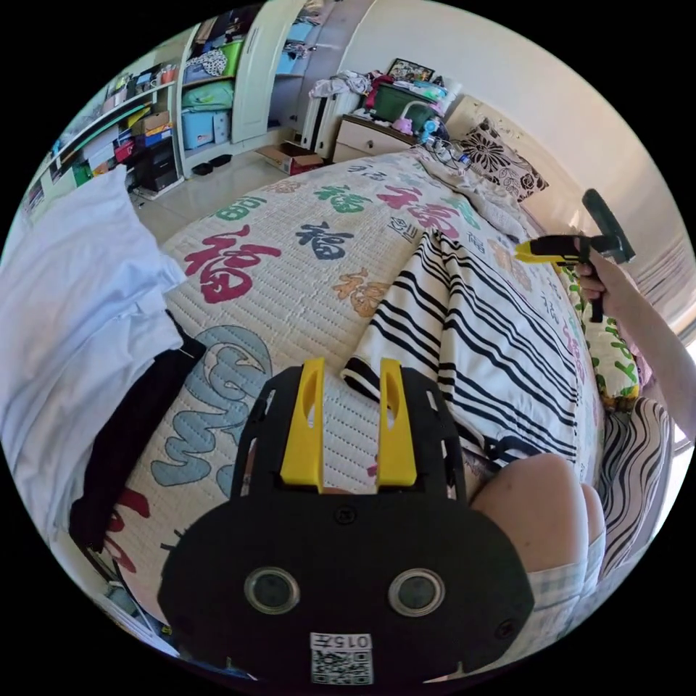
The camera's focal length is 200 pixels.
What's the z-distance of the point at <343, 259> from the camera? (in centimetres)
Roughly 25.0 cm.

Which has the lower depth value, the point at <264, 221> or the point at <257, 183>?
That's the point at <264, 221>.

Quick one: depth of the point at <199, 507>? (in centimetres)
Its depth is about 11.8 cm.

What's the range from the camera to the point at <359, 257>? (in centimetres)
Around 25.9 cm.

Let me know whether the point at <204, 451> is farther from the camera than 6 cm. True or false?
True

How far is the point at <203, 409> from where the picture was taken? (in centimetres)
That's 15.2 cm.

